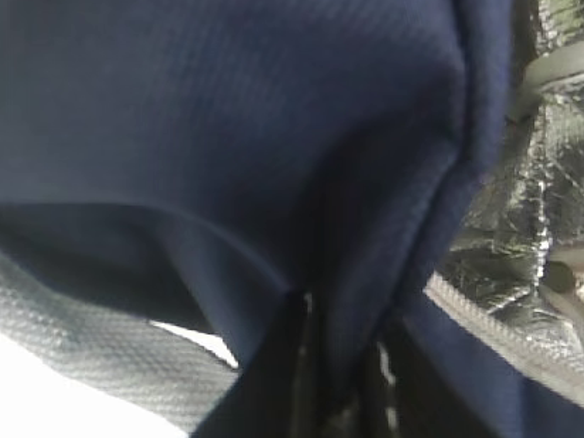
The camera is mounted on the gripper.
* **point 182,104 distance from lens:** 0.107 meters
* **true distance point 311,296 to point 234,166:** 0.024 meters
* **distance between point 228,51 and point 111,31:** 0.018 meters
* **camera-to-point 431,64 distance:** 0.097 meters
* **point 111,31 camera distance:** 0.103 meters
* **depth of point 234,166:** 0.112 meters
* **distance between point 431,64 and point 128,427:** 0.234 meters
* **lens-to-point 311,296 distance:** 0.112 meters
